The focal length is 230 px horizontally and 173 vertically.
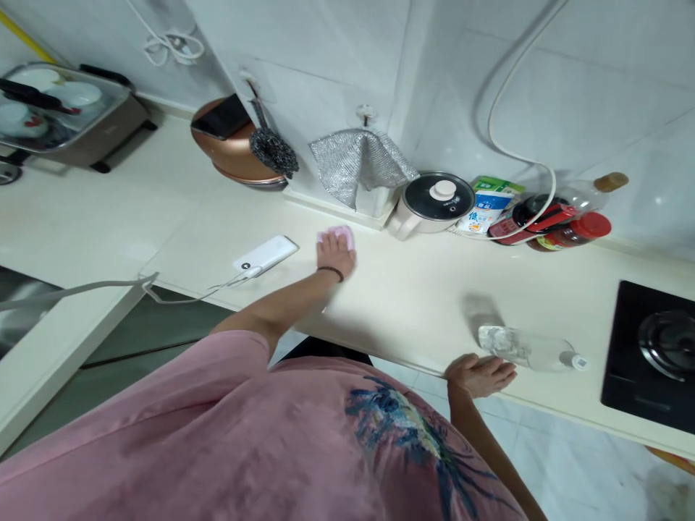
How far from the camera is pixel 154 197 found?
2.230 feet

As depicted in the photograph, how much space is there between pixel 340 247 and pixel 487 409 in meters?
1.638

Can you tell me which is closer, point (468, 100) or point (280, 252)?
point (468, 100)

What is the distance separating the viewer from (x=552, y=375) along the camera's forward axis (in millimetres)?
520

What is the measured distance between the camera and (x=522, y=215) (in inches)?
18.71

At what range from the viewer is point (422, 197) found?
0.547 metres

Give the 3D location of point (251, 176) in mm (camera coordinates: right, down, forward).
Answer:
(-231, -272, 586)

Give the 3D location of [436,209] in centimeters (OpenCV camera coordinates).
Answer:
(22.4, -17.0, 55.6)

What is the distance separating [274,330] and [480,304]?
49.0 cm

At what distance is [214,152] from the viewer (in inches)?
20.10

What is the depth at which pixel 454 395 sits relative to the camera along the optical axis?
0.464m

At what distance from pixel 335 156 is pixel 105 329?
2.522 feet

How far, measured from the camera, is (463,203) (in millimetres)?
535

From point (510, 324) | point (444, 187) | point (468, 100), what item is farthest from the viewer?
point (510, 324)

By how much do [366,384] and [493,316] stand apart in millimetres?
469

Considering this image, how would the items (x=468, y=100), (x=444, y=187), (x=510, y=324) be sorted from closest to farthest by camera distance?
(x=468, y=100) < (x=444, y=187) < (x=510, y=324)

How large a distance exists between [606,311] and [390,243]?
0.638 metres

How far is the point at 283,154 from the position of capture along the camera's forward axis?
40.0 cm

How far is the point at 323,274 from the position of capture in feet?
1.660

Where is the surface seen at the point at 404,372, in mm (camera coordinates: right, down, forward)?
(331, 861, 1317)

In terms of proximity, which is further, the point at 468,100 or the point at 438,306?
the point at 438,306

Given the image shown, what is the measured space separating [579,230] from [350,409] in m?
0.641
